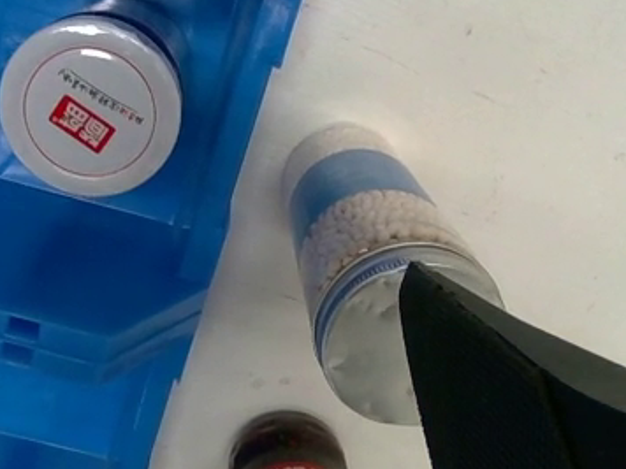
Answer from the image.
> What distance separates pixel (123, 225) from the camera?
32.2 cm
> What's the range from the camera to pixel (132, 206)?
33.5 cm
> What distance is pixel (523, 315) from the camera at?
38.8 cm
